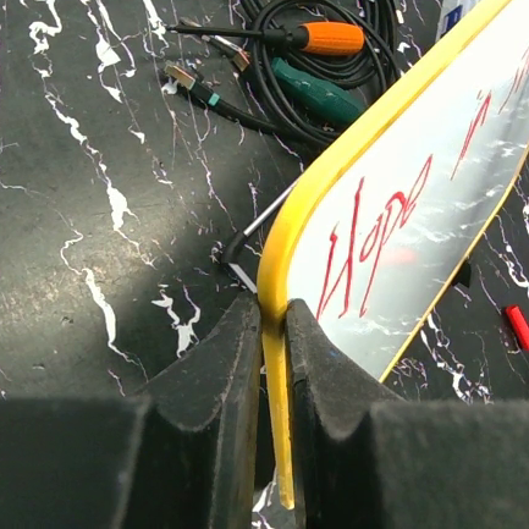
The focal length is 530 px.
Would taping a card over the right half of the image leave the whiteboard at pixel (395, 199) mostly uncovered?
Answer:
No
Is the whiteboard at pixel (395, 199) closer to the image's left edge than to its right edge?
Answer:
No
